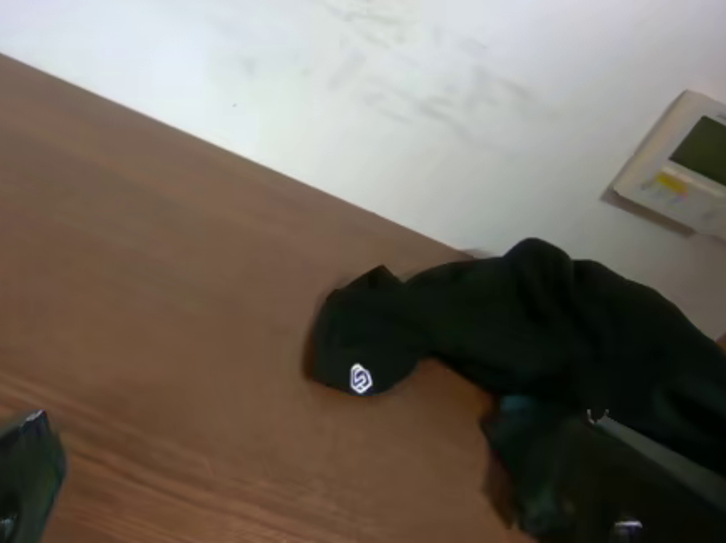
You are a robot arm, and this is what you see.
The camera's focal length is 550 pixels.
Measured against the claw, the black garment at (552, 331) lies right.
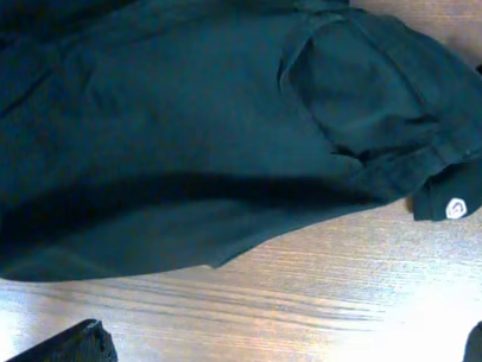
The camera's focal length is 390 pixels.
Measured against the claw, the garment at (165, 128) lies left.
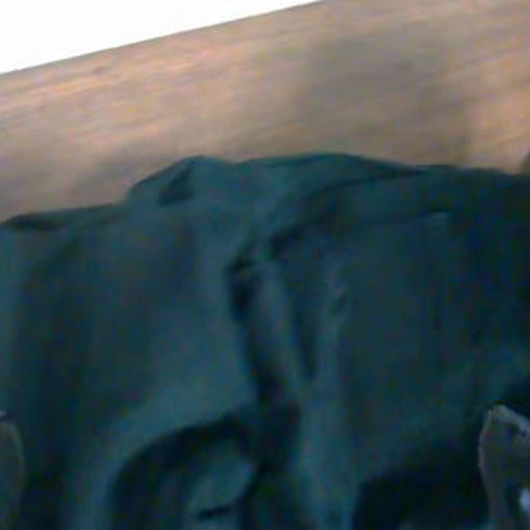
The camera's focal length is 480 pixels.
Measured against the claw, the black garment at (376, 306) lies right.
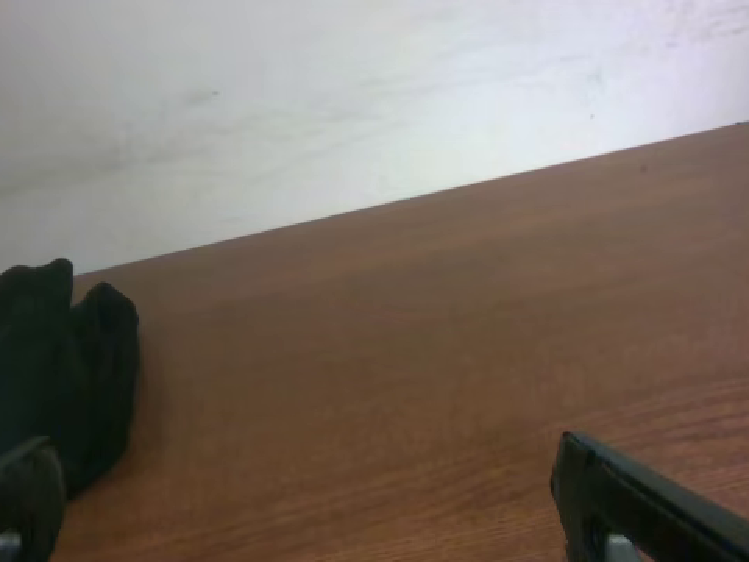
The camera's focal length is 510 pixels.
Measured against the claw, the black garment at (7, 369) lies left.
